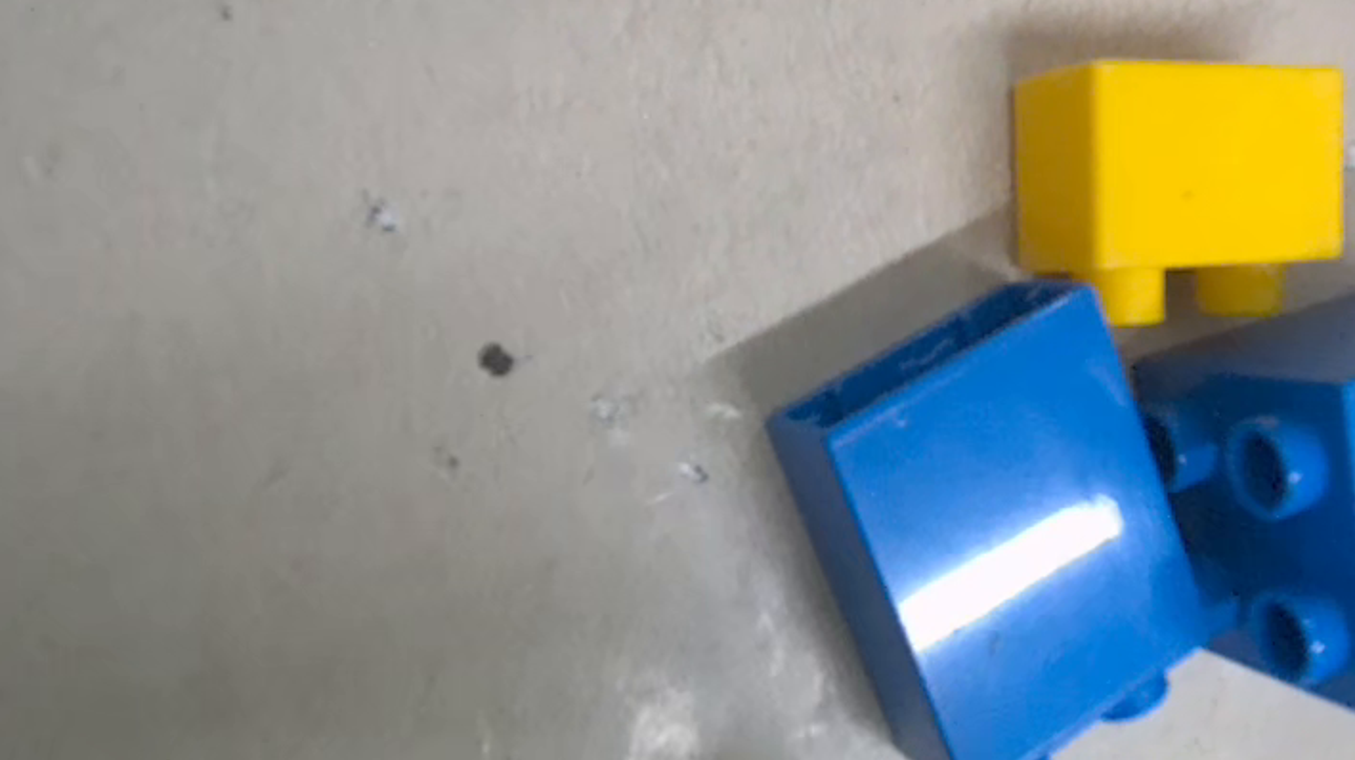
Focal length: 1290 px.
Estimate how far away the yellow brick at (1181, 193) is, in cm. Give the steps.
Real size ≈ 3.4 cm
Edges: (1017, 193), (1340, 193)
Size in the image = 1340 − 1017 = 323 px
Distance from the camera = focal length × real size ÷ size in the image = 1290 × 3.4 ÷ 323 = 13.6 cm
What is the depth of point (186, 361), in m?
0.112
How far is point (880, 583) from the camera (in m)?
0.121
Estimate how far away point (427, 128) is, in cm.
11.8
